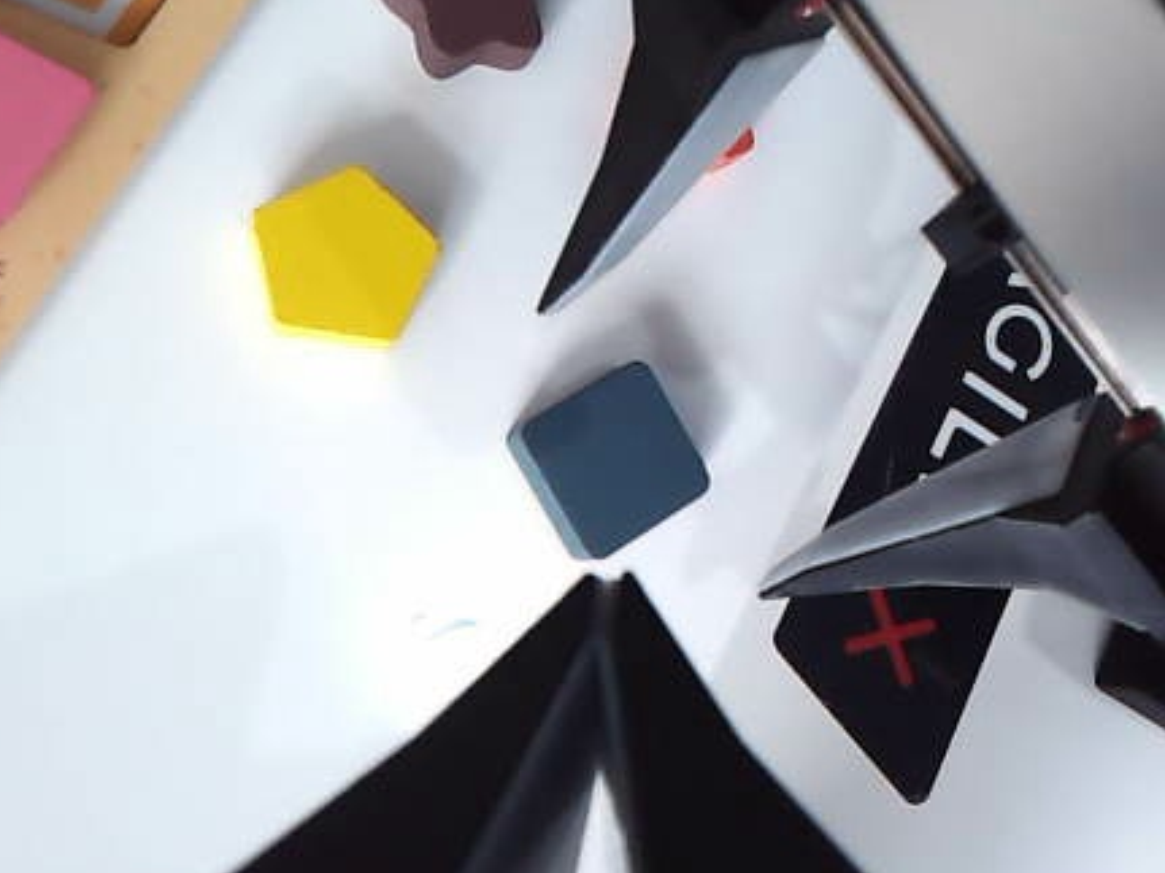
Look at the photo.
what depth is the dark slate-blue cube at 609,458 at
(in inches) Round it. 11 in, roughly.
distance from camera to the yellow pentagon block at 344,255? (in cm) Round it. Close to 26 cm.
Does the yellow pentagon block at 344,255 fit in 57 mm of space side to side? yes
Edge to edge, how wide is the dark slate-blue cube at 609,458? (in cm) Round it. I'd put it at 4 cm.
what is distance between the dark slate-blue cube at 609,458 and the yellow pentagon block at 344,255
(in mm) I'd say 72 mm.
